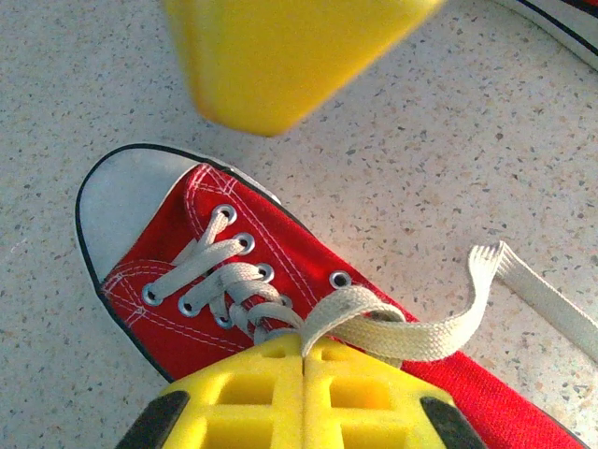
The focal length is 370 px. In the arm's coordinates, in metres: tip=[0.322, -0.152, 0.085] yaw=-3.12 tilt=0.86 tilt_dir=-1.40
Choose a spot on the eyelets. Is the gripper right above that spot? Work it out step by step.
Eyelets: at (245, 245)
Where the gripper would land: (333, 361)
Offset right in the picture ~ -0.030 m
Offset up in the picture ~ 0.043 m
Picture right, in the arm's axes = (cos(yaw), sin(yaw)) = (cos(-3.12), sin(-3.12)) = (-1.000, -0.022)
Picture up, in the arm's axes = (-sin(yaw), cos(yaw)) = (0.022, -1.000)
Move = offset right * picture right + offset up * picture up = -0.030 * (-1.000, -0.022) + 0.043 * (0.022, -1.000) = (0.031, -0.042) m
New position = tip + move = (0.322, -0.152) + (0.031, -0.042) = (0.353, -0.194) m
Length of the move = sqrt(0.031**2 + (-0.042)**2) = 0.052 m
Lined up (within 0.02 m)? 0.052 >= 0.02, so no
